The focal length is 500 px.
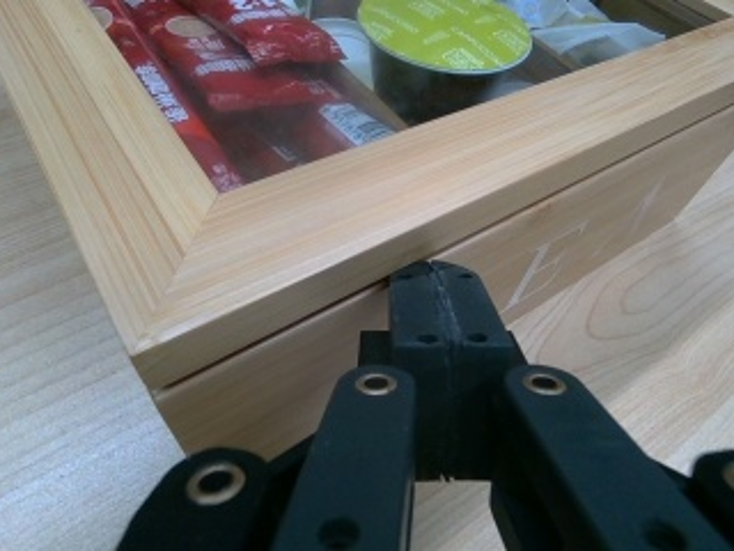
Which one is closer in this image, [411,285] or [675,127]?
[411,285]

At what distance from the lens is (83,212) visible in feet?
0.28

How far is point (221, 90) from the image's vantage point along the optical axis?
0.420 feet

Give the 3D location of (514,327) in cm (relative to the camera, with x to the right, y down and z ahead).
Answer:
(5.6, 1.9, 18.6)

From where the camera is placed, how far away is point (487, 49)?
14.5 centimetres

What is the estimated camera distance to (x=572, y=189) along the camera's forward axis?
0.11 metres

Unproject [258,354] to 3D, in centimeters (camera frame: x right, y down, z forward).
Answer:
(-1.7, 1.2, 7.8)

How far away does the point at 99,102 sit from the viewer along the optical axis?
10.2 centimetres

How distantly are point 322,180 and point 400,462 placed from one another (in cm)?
5.7

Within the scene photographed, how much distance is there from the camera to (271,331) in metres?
0.07

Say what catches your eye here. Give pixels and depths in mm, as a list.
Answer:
- lime-lidded capsule (446, 30): 148 mm

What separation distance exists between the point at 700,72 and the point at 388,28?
0.09m

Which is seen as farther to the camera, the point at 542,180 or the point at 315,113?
the point at 315,113

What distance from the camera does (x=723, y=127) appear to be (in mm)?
167

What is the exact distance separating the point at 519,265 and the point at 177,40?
11.5 centimetres

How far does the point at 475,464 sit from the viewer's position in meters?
0.08

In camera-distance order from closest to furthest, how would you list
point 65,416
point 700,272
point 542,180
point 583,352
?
point 542,180, point 65,416, point 583,352, point 700,272

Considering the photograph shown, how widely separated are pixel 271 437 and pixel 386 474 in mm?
65
